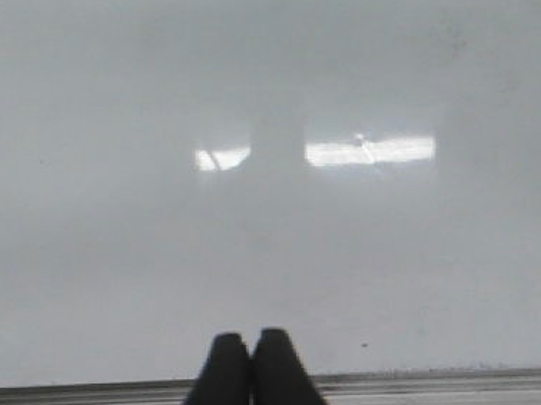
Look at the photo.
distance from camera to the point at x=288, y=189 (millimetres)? 272 mm
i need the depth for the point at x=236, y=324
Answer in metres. 0.280 m
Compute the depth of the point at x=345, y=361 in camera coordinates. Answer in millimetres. 282 mm
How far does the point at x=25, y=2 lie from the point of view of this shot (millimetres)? 262 mm
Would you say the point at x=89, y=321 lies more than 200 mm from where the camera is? yes
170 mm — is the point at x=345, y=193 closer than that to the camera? no
